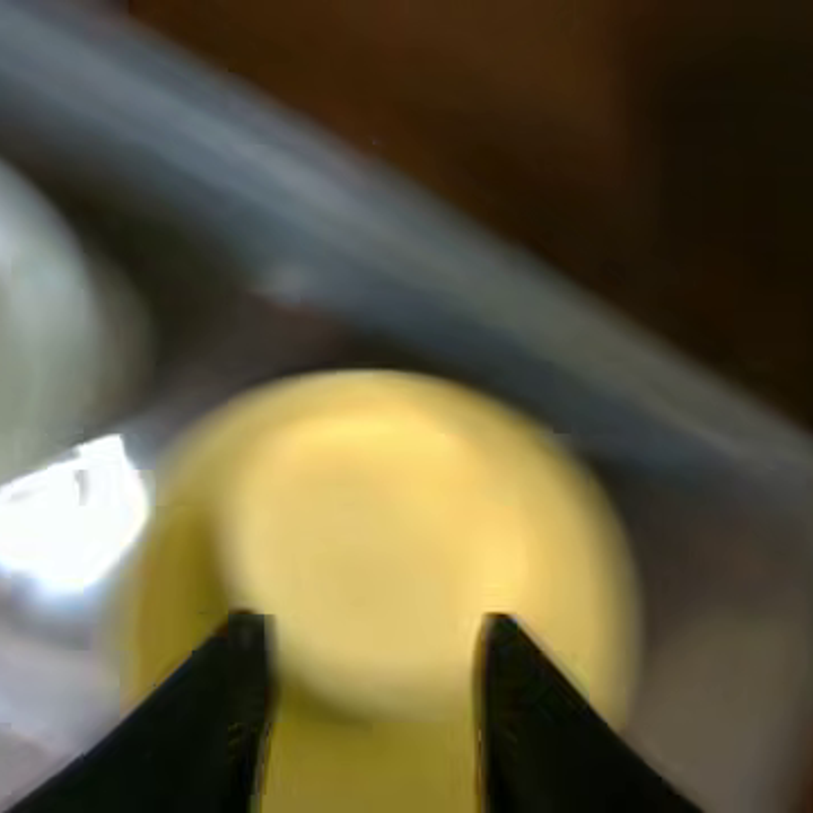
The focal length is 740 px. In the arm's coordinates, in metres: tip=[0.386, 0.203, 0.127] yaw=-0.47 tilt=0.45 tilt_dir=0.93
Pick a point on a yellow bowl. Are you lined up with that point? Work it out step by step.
Yellow bowl: at (396, 543)
Spot straight below the gripper: (333, 528)
Offset right in the picture ~ 0.019 m
Offset up in the picture ~ -0.004 m
Picture right, in the arm's axes = (cos(yaw), sin(yaw)) = (cos(-0.47), sin(-0.47)) = (0.892, -0.453)
Picture up, in the arm's axes = (-sin(yaw), cos(yaw)) = (0.453, 0.892)
Move = offset right * picture right + offset up * picture up = 0.019 * (0.892, -0.453) + (-0.004) * (0.453, 0.892) = (0.015, -0.012) m
Goal = tip + move = (0.386, 0.203) + (0.015, -0.012) = (0.401, 0.191) m
Distance to move = sqrt(0.015**2 + (-0.012)**2) = 0.019 m
Lined up (within 0.02 m)? 0.019 < 0.02, so yes
